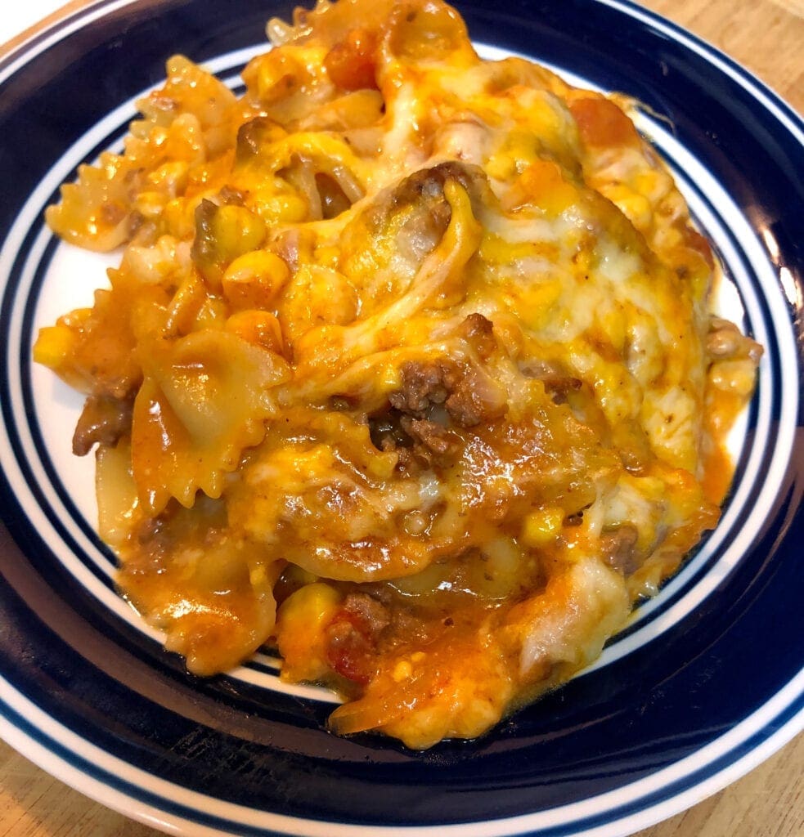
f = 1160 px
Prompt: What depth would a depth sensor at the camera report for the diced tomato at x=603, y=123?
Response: about 271 mm

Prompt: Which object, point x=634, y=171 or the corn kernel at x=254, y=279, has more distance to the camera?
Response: point x=634, y=171

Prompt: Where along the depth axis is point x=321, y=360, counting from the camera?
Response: about 219 mm

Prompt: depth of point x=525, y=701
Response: about 224 mm

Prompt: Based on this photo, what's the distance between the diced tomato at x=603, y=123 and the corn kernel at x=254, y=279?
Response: about 98 mm

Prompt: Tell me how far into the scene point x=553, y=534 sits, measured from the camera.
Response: about 220 mm

